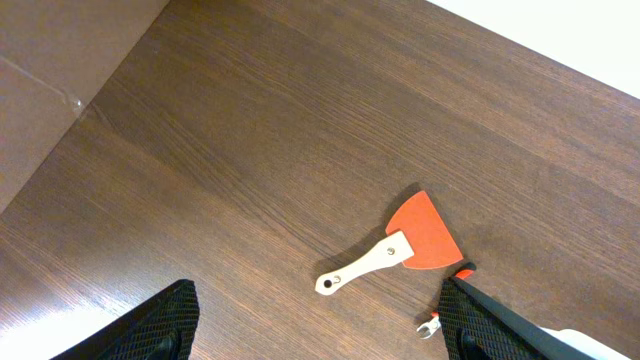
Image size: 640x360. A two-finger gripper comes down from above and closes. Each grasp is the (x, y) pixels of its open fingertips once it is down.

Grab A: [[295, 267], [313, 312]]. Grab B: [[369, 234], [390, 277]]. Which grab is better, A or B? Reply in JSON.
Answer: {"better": "B", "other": "misses"}

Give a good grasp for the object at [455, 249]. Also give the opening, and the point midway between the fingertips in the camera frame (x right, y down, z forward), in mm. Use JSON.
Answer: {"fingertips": [[370, 237], [390, 275]], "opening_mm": 54, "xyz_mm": [76, 96, 419]}

